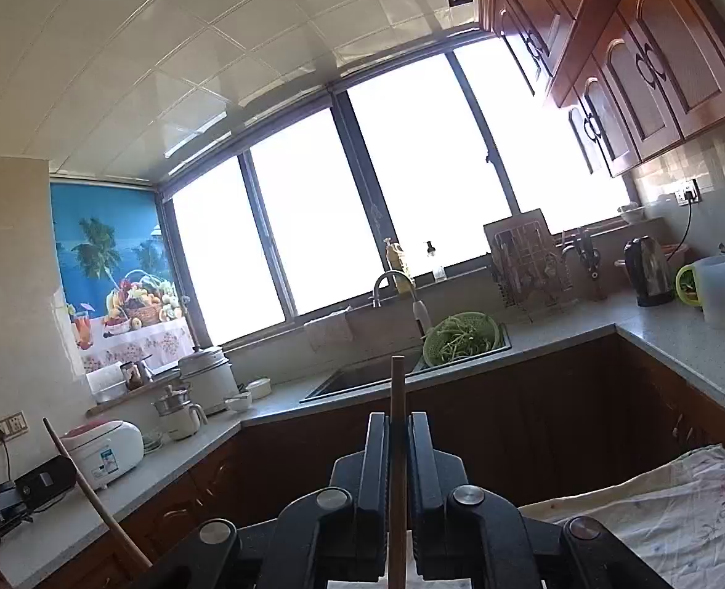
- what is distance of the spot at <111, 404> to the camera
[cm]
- 140.5 cm.
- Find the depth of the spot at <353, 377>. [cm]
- 170.3 cm.
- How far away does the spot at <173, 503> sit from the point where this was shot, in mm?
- 995 mm.
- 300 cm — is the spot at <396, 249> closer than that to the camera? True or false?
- True.
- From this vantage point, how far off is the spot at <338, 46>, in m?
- 1.624 m.
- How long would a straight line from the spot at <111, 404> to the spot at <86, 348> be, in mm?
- 332 mm.
